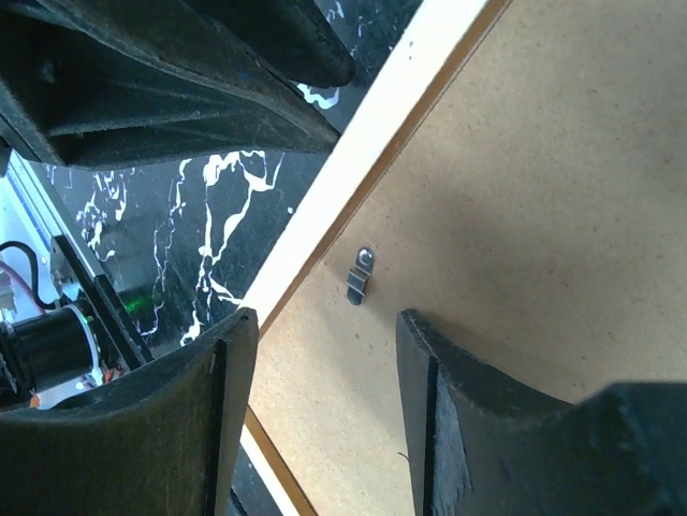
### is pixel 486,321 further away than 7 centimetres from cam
yes

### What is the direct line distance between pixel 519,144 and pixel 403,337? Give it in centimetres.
Around 5.7 centimetres.

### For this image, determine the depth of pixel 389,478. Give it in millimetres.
180 millimetres.

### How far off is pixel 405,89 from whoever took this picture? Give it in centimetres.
Around 12.2 centimetres.

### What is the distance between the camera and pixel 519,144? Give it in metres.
0.114 metres.

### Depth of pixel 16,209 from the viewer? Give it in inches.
I'd say 20.8 inches.

